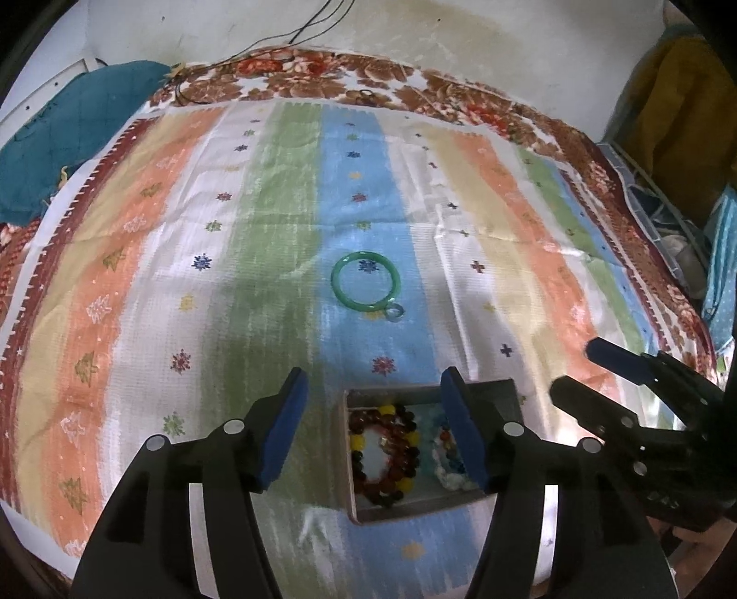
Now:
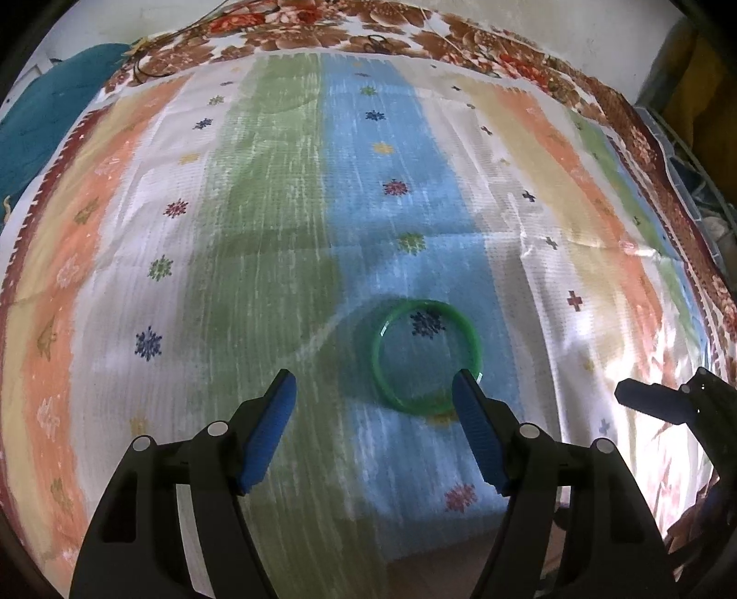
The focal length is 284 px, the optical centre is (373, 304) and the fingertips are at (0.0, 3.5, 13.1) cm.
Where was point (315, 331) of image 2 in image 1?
[304, 262]
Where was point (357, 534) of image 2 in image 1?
[312, 375]
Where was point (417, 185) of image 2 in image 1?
[372, 197]
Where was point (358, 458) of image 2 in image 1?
[319, 327]
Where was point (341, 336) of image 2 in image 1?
[318, 266]
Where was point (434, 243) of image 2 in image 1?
[376, 226]
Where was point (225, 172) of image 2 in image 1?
[256, 180]
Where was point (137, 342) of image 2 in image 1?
[195, 260]
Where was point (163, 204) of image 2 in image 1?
[214, 193]
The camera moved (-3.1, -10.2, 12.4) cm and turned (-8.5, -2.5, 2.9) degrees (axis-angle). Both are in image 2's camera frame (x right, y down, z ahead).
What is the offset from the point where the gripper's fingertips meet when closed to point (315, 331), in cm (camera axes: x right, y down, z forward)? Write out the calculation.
Match in image 1: (304, 262)
Lens distortion: small
With the camera's turn undone = (304, 262) rotated by (8.5, 2.5, -2.9) degrees = (312, 222)
Disparity in y = 222 − 331 = -109 px
Pixels from centre = 222 − 304 = -82 px
Depth = (focal length × move down − pixels from centre × move ahead) / disparity = (284 × (-10.2) − (-82) × 12.4) / (-109) = (-2896.8 − (-1016.8)) / (-109) = -1880 / (-109) = 17.2 cm
Right of the camera = (x − centre x) × depth / focal length = (315 − 373) × 17.2 / 284 = -3.5 cm
Down from the camera = (y − centre y) × depth / focal length = (331 − 304) × 17.2 / 284 = 1.6 cm
From the fingertips = (right, down, depth) − fingertips = (-3.5, 1.6, 17.2) − (0.0, 3.5, 13.1) = (-3.5, -1.9, 4.1) cm
Between the fingers? no
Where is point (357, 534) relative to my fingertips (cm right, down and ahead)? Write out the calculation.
Match in image 1: (312, 375)
Lens distortion: too large to triangulate
Depth ≈ 12.2 cm
Right of the camera ≈ -0.9 cm
Down from the camera ≈ 13.1 cm
From the fingertips = (right, down, depth) − fingertips = (-0.9, 13.1, 12.2) − (0.0, 3.5, 13.1) = (-0.9, 9.6, -0.9) cm
Between the fingers? no
